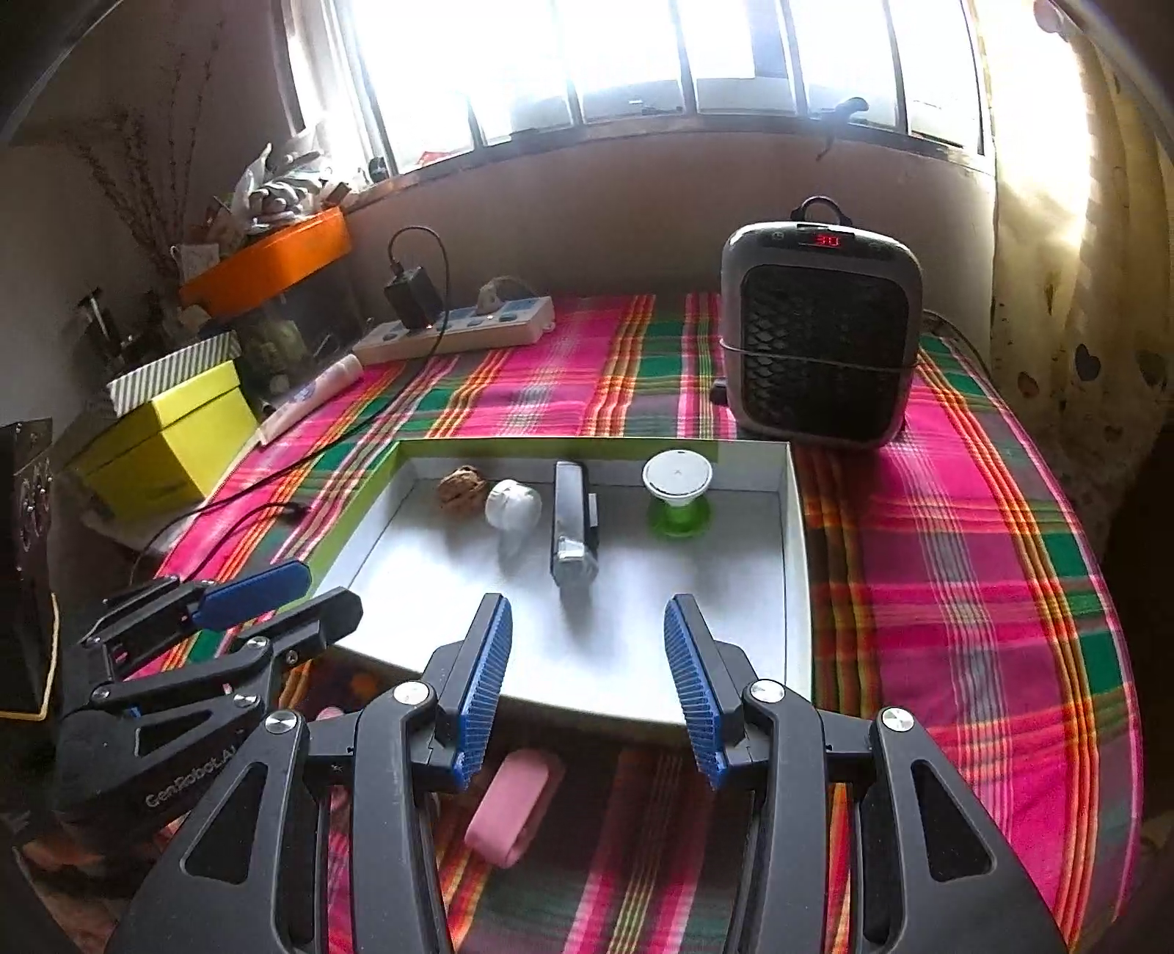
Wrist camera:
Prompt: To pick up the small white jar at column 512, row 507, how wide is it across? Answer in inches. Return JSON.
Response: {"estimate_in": 1.2}

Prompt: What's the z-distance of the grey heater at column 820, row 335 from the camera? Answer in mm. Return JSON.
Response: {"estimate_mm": 205}

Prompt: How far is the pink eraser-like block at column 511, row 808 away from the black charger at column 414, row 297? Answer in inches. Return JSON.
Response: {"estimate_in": 19.0}

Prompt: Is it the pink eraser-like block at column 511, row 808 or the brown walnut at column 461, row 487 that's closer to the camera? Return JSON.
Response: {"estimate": "pink eraser-like block"}

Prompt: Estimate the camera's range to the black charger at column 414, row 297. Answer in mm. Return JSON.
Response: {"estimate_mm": 445}

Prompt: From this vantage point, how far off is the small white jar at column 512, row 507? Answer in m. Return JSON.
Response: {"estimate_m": 0.234}

